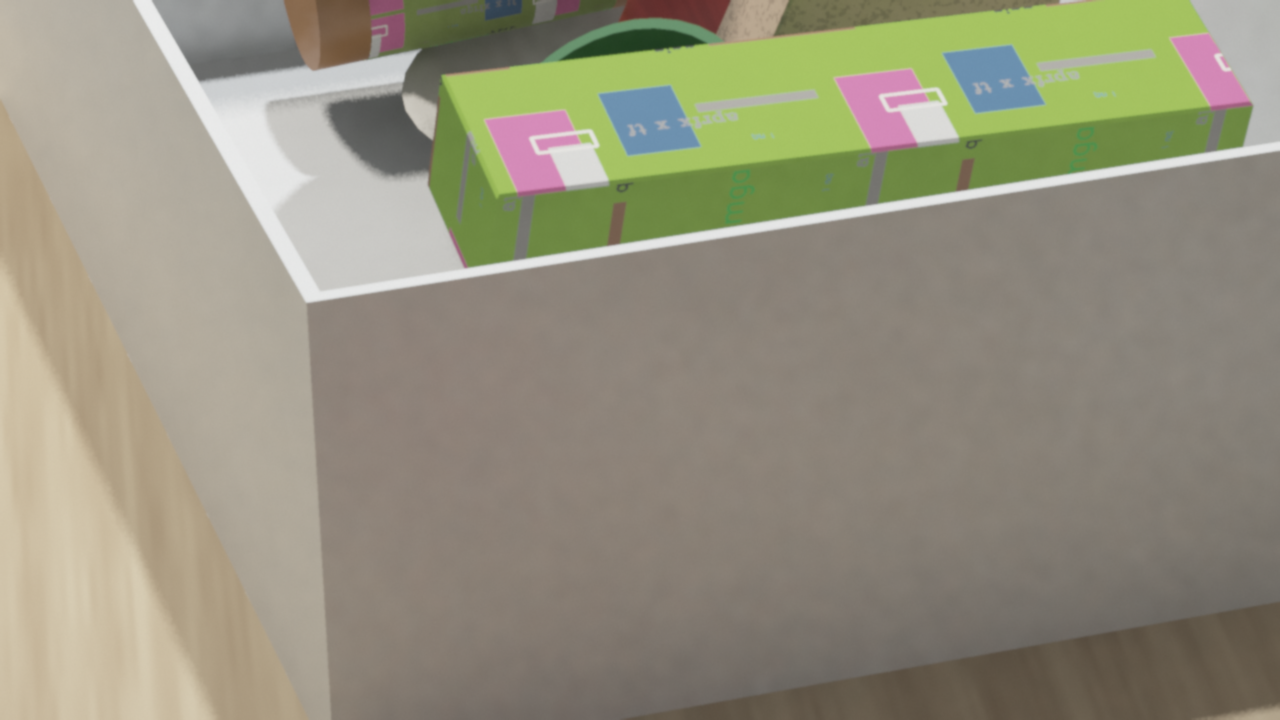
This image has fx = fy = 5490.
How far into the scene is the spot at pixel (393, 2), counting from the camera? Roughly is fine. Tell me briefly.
5 feet, roughly.
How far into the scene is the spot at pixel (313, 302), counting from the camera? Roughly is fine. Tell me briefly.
4 feet, roughly.
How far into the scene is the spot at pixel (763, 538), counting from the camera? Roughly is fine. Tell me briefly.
4 feet, roughly.
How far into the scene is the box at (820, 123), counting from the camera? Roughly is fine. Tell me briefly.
4 feet, roughly.
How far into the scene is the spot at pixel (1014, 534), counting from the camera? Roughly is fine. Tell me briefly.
4 feet, roughly.
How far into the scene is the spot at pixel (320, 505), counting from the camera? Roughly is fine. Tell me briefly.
4 feet, roughly.
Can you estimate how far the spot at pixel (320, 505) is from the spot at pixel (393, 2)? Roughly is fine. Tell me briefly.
Best guess: 1 foot.
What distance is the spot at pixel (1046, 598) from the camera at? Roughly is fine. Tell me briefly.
Approximately 4 feet.
